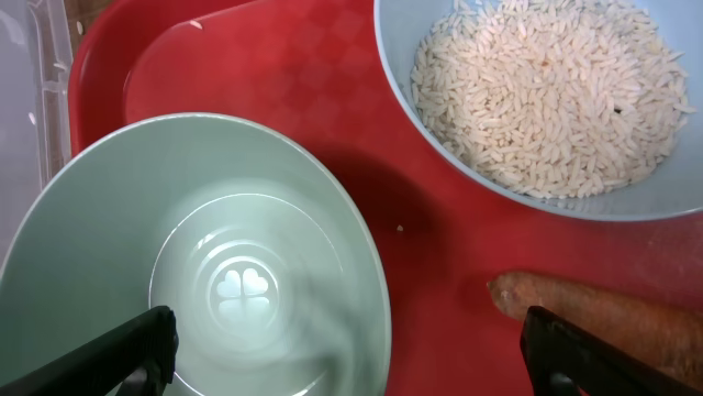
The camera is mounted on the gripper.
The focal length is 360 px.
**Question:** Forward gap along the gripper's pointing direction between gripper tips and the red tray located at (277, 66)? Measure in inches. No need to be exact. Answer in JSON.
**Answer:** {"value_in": 4}

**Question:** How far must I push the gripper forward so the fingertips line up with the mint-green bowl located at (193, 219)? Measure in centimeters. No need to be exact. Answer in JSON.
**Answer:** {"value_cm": 5}

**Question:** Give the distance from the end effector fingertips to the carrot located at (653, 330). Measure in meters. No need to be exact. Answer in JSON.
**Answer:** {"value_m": 0.09}

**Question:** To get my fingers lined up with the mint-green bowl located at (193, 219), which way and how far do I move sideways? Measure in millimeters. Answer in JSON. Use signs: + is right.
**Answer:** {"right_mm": -63}

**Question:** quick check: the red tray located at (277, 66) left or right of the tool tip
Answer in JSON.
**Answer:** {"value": "left"}

